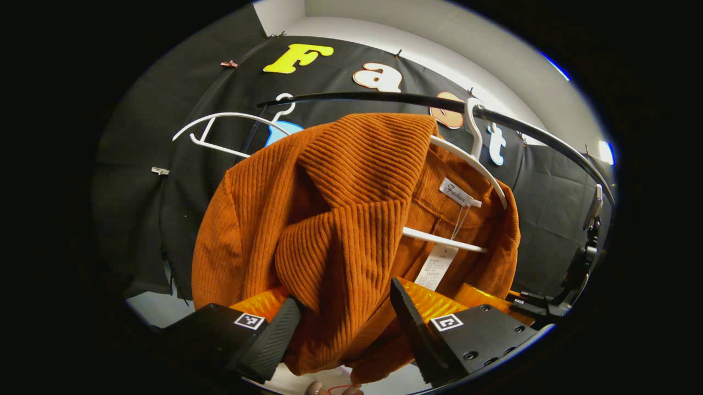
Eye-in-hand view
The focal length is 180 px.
If I'm looking through this camera, how far away is the spot at pixel column 289, row 96?
a. 60.1cm
b. 17.8cm
c. 32.7cm
d. 110.5cm
Answer:
c. 32.7cm
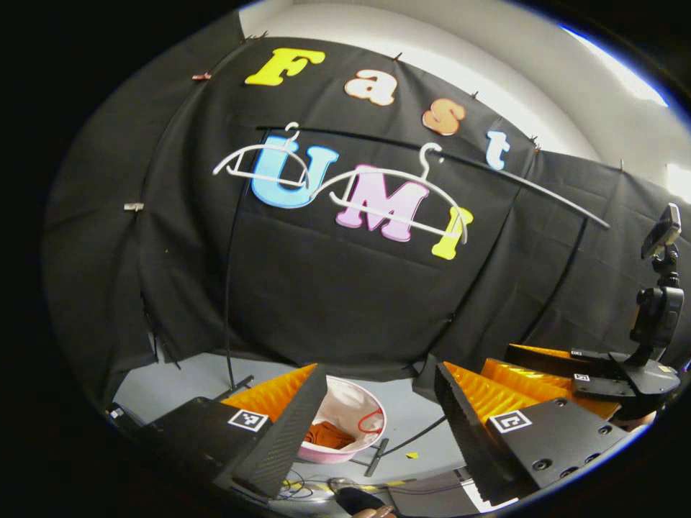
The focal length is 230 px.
If I'm looking through this camera, how far away is the spot at pixel column 427, row 322?
a. 236.1cm
b. 109.1cm
Answer:
b. 109.1cm
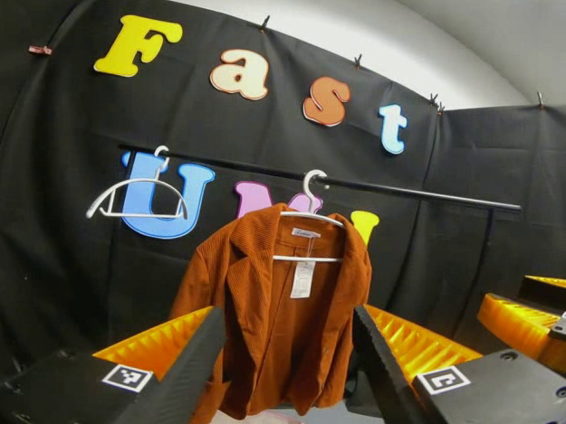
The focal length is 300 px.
If I'm looking through this camera, how far away is the spot at pixel column 188, row 67?
a. 25.3cm
b. 48.9cm
c. 94.7cm
d. 13.0cm
Answer:
c. 94.7cm
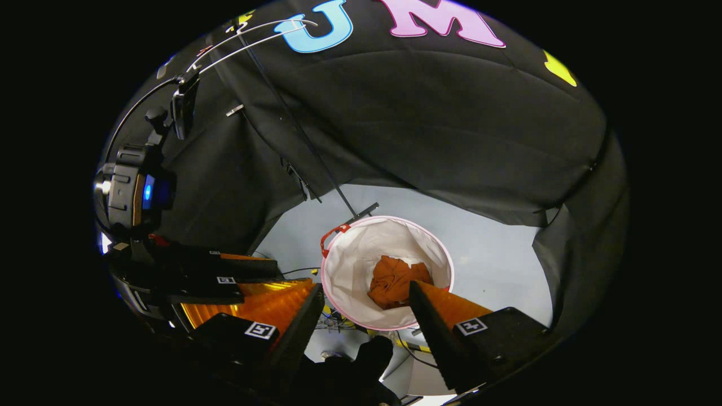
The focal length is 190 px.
If I'm looking through this camera, how far away is the spot at pixel column 260, row 149?
a. 92.3cm
b. 58.8cm
Answer:
a. 92.3cm
